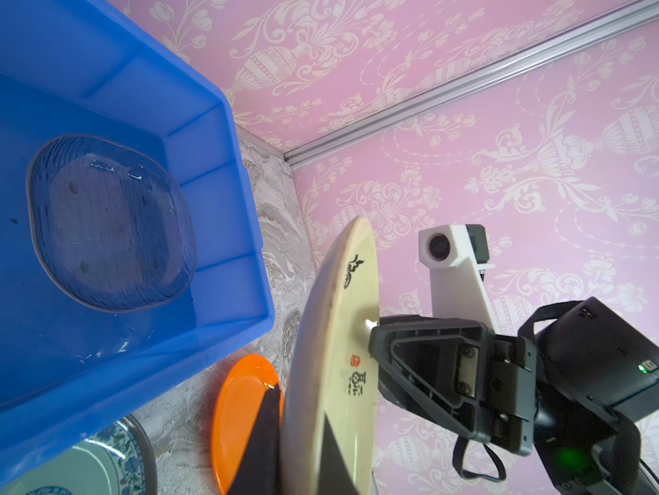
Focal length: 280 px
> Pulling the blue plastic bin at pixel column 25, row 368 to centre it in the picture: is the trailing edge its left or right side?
Left
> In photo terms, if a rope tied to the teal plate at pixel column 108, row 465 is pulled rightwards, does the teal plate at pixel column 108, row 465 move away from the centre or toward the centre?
Toward the centre
